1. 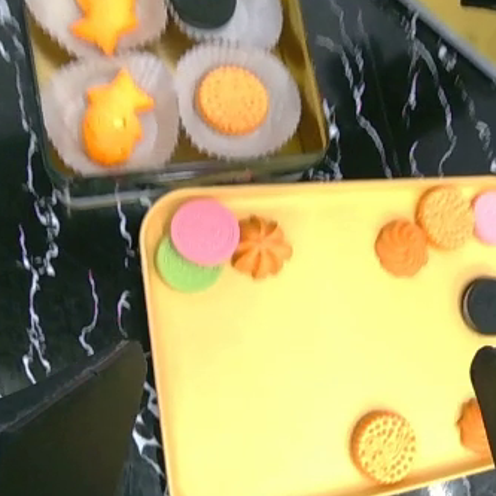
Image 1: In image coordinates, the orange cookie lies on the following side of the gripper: right.
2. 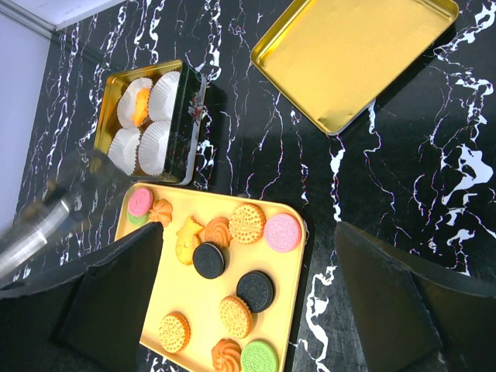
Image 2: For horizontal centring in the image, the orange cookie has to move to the right.
